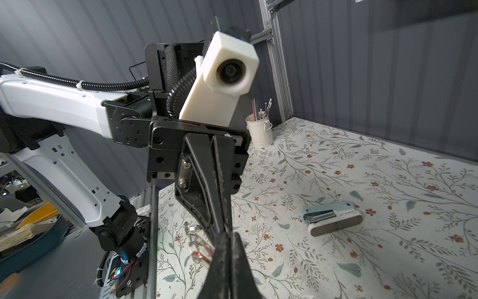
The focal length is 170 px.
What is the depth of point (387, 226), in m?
0.315
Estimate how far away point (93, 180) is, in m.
0.371
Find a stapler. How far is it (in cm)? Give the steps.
Pixel: (326, 218)
Edge pixels: (306, 223), (355, 209)
Size in the image = √((355 - 306)² + (223 - 209)²) = 51 px
Physical size ≈ 9.9 cm
Distance from the camera = focal length × physical size / size in the image = 170 × 9.9 / 51 = 33.0 cm
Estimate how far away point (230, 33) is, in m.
0.115
